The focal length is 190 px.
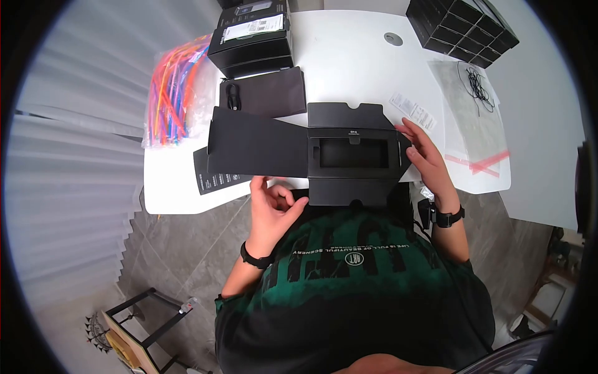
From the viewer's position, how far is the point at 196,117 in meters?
0.415

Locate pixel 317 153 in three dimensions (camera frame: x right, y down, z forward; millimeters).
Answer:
(37, -69, 359)

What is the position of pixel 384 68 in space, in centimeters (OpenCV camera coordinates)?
(22.0, -30.8, 38.1)

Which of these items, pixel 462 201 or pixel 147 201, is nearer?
pixel 147 201

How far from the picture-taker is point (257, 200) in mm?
307

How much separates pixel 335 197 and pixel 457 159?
0.350 meters

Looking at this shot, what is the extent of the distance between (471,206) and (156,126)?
1798 mm

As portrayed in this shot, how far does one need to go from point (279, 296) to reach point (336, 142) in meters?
0.317

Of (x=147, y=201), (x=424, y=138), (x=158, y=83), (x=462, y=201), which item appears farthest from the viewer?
(x=462, y=201)

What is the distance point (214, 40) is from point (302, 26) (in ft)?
0.861

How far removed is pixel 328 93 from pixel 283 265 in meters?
0.372

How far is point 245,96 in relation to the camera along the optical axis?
404 millimetres

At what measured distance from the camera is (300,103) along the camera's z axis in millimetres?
389

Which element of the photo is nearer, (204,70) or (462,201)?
(204,70)

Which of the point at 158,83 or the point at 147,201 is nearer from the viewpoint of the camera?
the point at 158,83

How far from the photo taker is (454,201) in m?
0.280

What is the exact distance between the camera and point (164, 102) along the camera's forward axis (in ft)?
1.294

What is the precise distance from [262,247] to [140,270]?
1807 millimetres

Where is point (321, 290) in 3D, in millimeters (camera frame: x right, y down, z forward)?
(29, 128, 220)

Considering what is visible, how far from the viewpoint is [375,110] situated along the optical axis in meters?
0.321

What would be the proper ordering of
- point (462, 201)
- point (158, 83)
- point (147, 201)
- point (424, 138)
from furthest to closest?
point (462, 201) → point (147, 201) → point (158, 83) → point (424, 138)

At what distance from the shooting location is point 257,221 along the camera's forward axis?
0.332 meters

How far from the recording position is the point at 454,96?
35.1 centimetres
